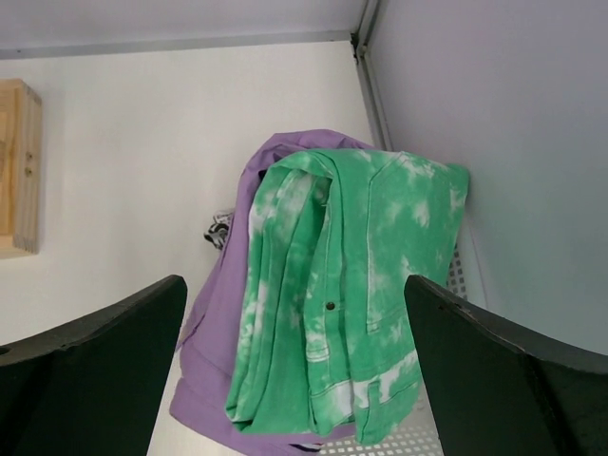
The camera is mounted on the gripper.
the point at (564, 40) depth value (centimetres): 29
the point at (330, 232) camera depth (centimetres): 30
farther from lens, the point at (56, 430) or the point at (284, 36): point at (284, 36)
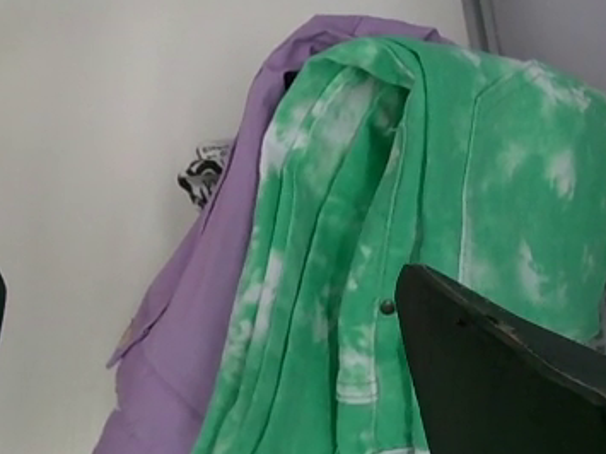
the point at (214, 236) depth value (centimetres): 36
the point at (178, 12) camera depth (centimetres): 60
farther from lens, the point at (169, 420) or the point at (260, 11): point at (260, 11)
